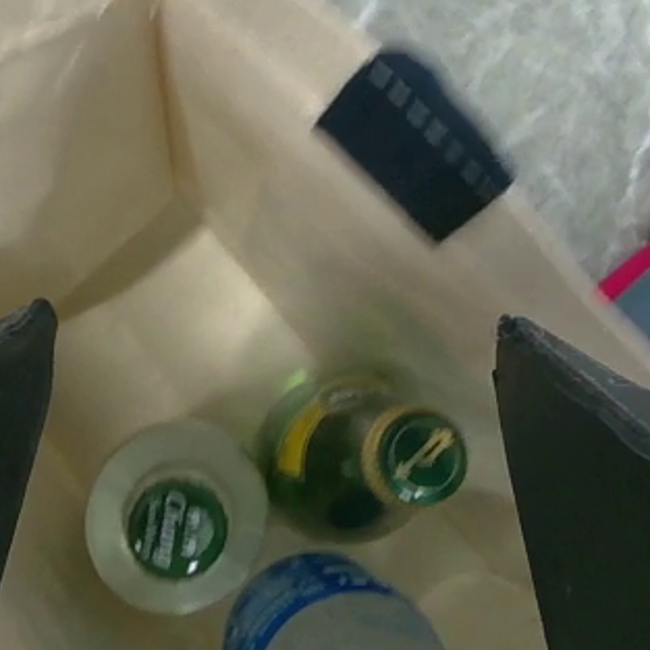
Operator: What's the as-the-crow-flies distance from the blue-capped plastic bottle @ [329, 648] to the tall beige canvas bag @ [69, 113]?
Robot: ~16 centimetres
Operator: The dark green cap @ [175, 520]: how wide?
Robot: ~3 centimetres
